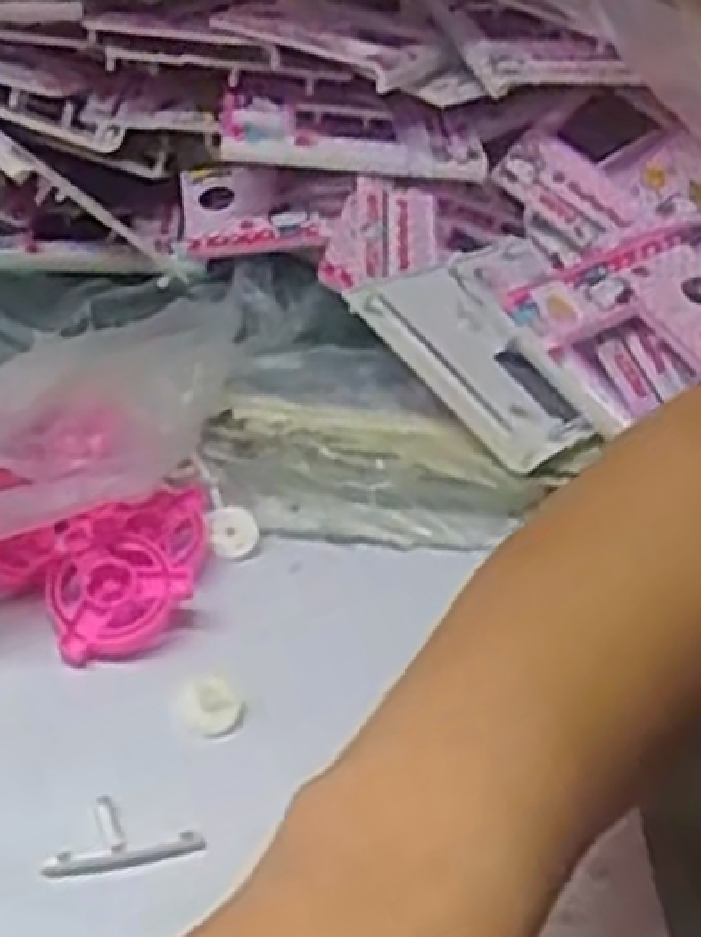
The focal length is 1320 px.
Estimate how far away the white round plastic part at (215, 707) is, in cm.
47.1
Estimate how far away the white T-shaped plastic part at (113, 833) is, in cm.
41.9
